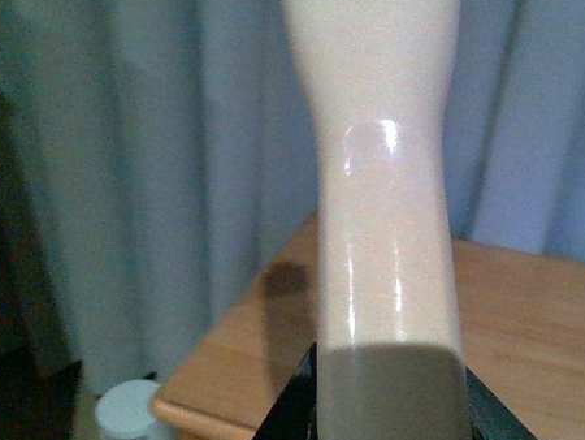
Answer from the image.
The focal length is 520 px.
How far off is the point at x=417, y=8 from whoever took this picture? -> 4 inches.
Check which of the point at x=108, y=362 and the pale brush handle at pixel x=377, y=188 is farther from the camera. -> The point at x=108, y=362.
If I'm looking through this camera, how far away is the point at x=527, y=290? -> 23 inches.
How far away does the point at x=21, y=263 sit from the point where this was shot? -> 36 inches.
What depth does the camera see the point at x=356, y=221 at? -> 3 inches.
